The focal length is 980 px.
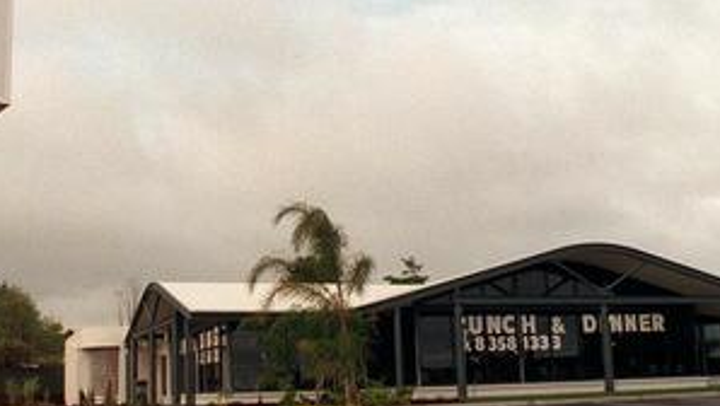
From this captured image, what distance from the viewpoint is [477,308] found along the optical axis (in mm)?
34358

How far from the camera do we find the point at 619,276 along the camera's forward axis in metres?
35.9

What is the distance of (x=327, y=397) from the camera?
89.5 ft

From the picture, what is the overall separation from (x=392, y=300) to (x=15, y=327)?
30.2 metres

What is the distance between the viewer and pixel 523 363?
34.9 m

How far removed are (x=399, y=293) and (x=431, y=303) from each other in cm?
163

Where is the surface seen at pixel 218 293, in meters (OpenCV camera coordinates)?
(-5.11, 3.26, 35.12)

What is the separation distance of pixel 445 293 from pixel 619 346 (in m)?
7.82

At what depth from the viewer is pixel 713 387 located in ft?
113

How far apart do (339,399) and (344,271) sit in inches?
135

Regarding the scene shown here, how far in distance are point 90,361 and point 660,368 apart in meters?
23.5

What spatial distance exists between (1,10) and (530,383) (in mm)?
29287

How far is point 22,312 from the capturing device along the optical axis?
180ft

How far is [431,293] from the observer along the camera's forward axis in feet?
106

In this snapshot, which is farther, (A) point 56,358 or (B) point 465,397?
(A) point 56,358

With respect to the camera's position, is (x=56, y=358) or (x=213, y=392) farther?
(x=56, y=358)

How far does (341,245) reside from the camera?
88.9ft

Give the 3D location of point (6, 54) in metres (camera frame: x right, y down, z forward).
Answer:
(-2.97, -1.24, 8.02)

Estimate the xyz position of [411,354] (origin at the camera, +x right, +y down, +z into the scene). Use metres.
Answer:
(1.77, 5.24, 34.41)

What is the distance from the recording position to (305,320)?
89.2 ft
